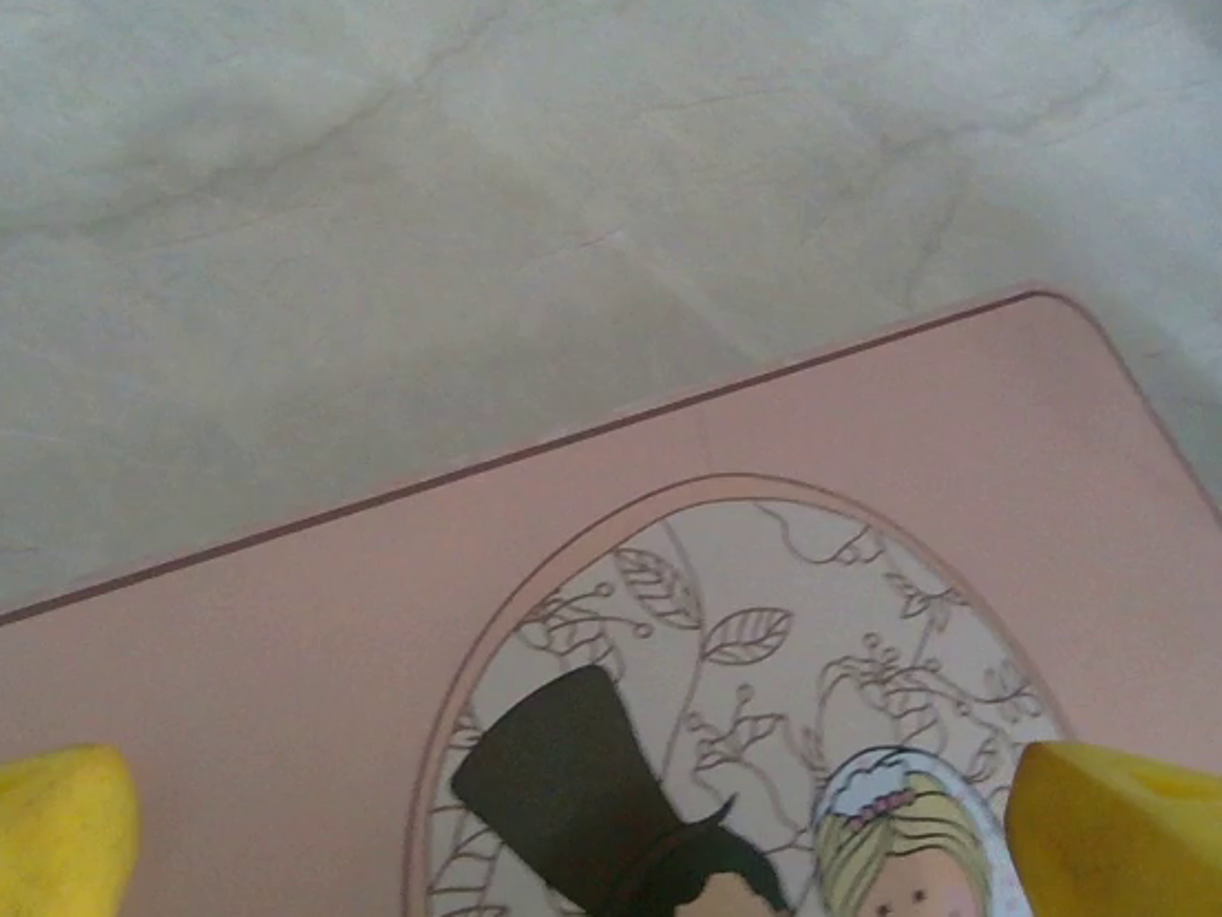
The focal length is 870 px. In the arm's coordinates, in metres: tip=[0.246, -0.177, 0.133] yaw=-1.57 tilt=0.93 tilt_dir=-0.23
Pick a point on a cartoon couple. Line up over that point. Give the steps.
Cartoon couple: pixel (681, 898)
Going straight down, the gripper lands at: (505, 810)
Gap right in the picture ≈ 0.026 m
Gap up in the picture ≈ -0.011 m
Picture right, in the arm's axes = (cos(yaw), sin(yaw)) = (cos(-1.57), sin(-1.57)) = (0.001, -1.000)
Picture up, in the arm's axes = (-sin(yaw), cos(yaw)) = (1.000, 0.001)
Move = gap right · picture right + gap up · picture up = 0.026 · (0.001, -1.000) + (-0.011) · (1.000, 0.001) = (-0.011, -0.026) m
Target = tip + move = (0.246, -0.177) + (-0.011, -0.026) = (0.235, -0.203) m
Length of the move = √((-0.011)² + (-0.026)²) = 0.028 m
Lined up to begin with (within 0.02 m)? 0.028 ≥ 0.02, so no
